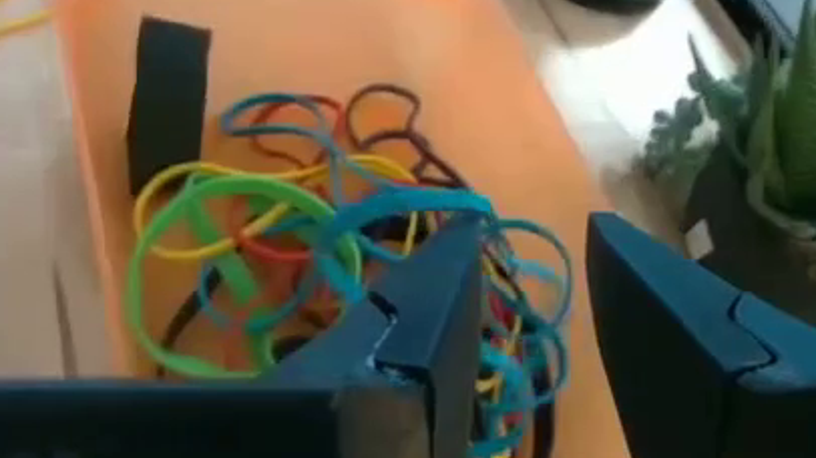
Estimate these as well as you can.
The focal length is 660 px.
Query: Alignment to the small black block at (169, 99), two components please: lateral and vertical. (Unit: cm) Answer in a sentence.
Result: Go 10 cm to the left and 0 cm up.
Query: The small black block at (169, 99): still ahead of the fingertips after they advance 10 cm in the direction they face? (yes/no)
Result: No
